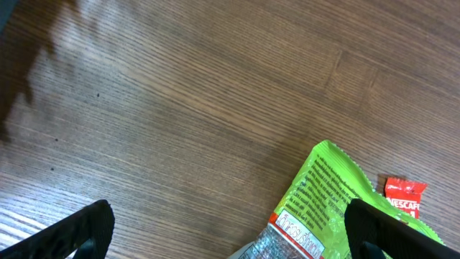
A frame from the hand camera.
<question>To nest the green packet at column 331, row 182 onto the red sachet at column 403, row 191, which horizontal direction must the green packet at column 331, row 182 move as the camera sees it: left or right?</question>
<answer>Right</answer>
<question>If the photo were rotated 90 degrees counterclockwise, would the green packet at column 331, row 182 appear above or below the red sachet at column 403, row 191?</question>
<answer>Below</answer>
